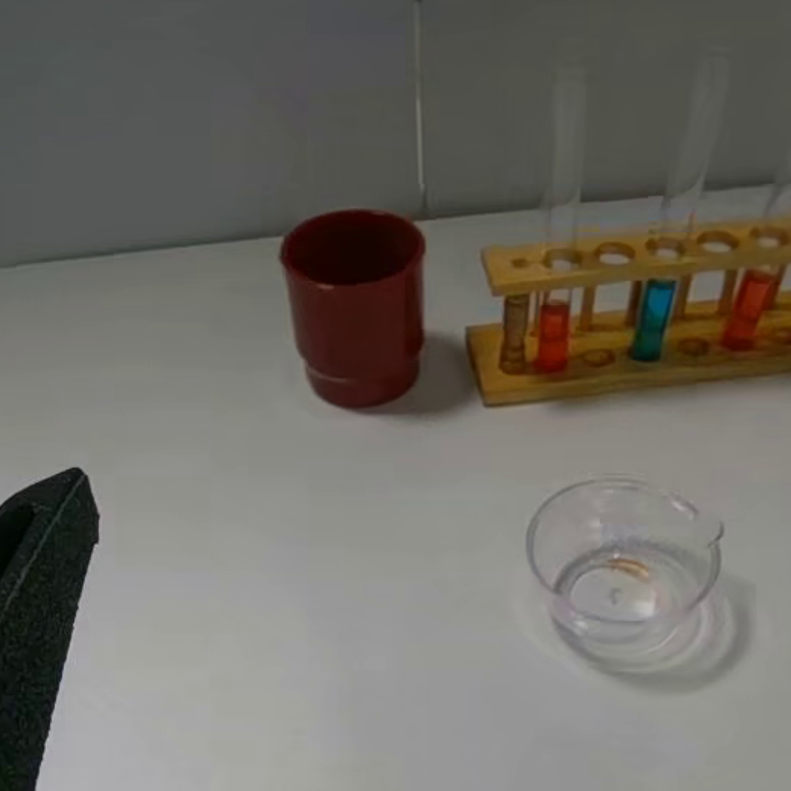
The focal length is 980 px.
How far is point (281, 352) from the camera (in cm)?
62.4
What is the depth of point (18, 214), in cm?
70.1
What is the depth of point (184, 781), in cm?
42.8
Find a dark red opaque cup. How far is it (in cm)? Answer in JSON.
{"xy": [354, 249], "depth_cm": 58.5}
